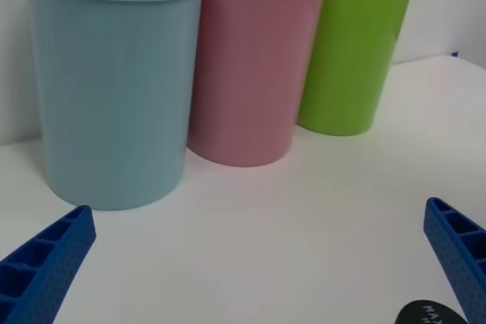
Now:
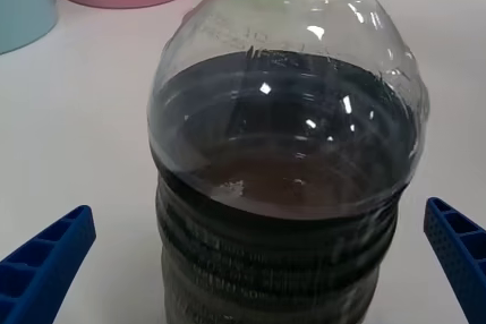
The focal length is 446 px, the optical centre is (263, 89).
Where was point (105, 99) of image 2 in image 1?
[223, 269]
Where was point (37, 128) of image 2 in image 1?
[173, 292]
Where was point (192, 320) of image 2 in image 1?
out of view
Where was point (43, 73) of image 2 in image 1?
[175, 231]
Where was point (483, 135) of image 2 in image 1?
out of view
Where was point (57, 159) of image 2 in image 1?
out of view
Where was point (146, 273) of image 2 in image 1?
out of view
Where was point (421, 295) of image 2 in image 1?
out of view
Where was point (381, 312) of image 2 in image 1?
out of view
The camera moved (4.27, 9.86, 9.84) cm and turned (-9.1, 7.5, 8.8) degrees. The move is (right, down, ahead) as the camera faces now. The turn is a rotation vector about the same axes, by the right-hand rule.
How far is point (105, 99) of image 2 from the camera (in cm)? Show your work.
Same point in image 1: (223, 269)
Lens distortion: small
Without the rotation = (223, 269) rotated by (9.1, -7.5, -8.8) degrees = (189, 201)
Shift in y = 201 − 99 = 102 px
Pixels from centre = 201 − 89 = 112 px
Depth = (focal length × move down − pixels from centre × move ahead) / shift = (446 × 9.86 − 112 × 9.84) / 102 = (4397.56 − 1102.08) / 102 = 3295.48 / 102 = 32.3 cm
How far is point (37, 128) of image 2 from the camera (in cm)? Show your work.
Same point in image 1: (173, 292)
Lens distortion: small
Without the rotation = (173, 292) rotated by (9.1, -7.5, -8.8) degrees = (144, 232)
Shift in x = 144 − 37 = 107 px
Pixels from centre = 144 − 263 = -119 px
Depth = (focal length × move right − pixels from centre × move ahead) / shift = (446 × 4.27 − (-119) × 9.84) / 107 = (1904.42 − (-1170.96)) / 107 = 3075.38 / 107 = 28.7 cm
